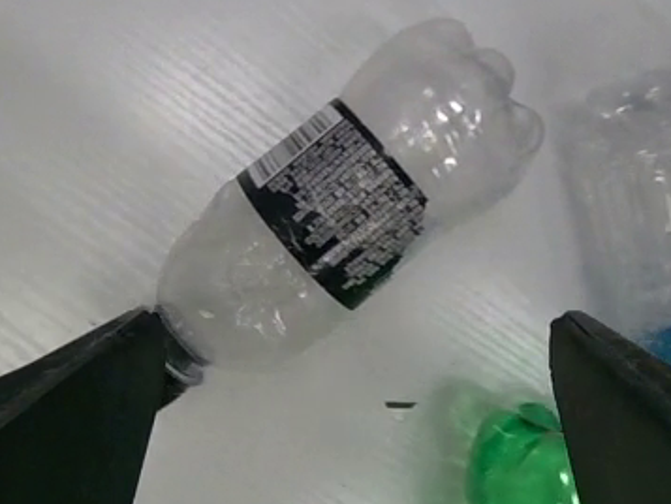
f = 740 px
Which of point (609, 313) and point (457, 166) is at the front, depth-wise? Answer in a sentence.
In the comparison between point (609, 313) and point (457, 166), the closer to the camera is point (457, 166).
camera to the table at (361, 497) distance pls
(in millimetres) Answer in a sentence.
From where the picture was taken, the table at (361, 497) is about 276 mm away.
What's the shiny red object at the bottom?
It's green, not red; it looks like plastic.
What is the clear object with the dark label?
A plastic bottle
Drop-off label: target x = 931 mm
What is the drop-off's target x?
931 mm
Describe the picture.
A clear plastic bottle with a dark label lies on a pale surface between two dark gripper fingers, with a bright green item and another clear plastic item partly in view to the right.
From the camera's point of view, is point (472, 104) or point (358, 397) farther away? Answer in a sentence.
Of the two, point (358, 397) and point (472, 104), the farther is point (358, 397).
